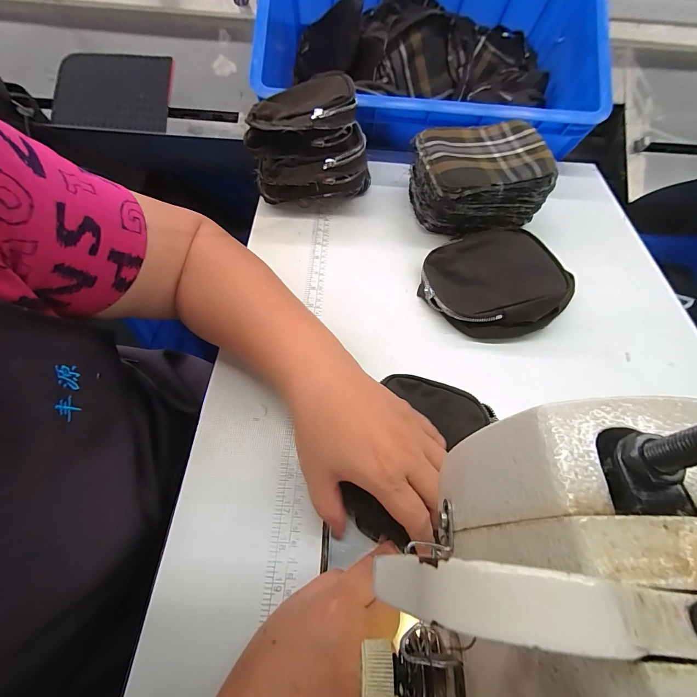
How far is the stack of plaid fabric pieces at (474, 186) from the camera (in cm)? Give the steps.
Edges: (410, 176), (558, 176)
True size ≈ 19.6 cm
Apparent size = 558 - 410 = 148 px
Focal length ≈ 340 px
Depth = focal length * true size / apparent size = 340 * 19.6 / 148 = 45.0 cm
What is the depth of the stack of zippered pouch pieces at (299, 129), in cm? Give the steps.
Edges: (321, 73), (320, 199)
True size ≈ 17.0 cm
Apparent size = sqrt((321 - 320)^2 + (199 - 73)^2) = 126 px
Depth = focal length * true size / apparent size = 340 * 17.0 / 126 = 45.9 cm
